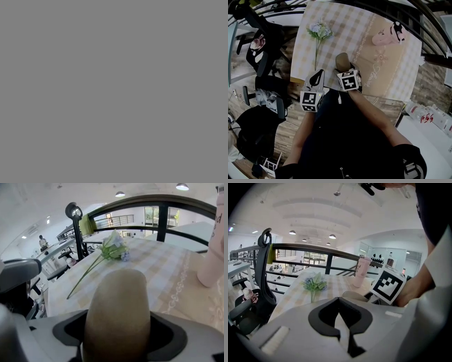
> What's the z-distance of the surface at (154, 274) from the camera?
182mm or so.
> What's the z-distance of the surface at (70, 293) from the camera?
200mm or so.
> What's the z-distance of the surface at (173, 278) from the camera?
153mm or so.
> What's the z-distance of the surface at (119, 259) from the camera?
275mm or so.
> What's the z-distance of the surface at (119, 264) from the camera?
252mm or so.
